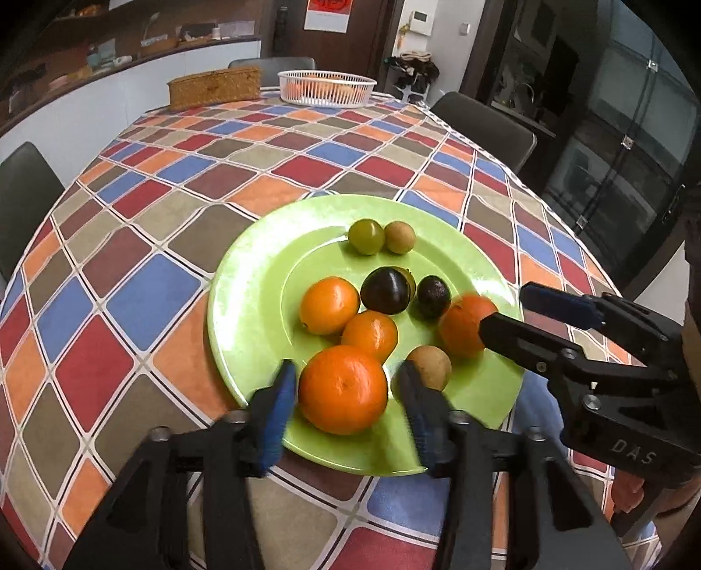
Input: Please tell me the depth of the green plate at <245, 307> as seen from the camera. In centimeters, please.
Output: ~15.1 centimeters
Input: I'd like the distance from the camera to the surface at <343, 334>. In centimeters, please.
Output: ~14.1 centimeters
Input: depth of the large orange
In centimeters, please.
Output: ~9.6 centimeters
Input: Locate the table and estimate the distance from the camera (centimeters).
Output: <175, 184>, 25.0 centimeters
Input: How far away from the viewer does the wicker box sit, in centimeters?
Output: ~46.2 centimeters
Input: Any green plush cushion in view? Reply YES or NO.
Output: NO
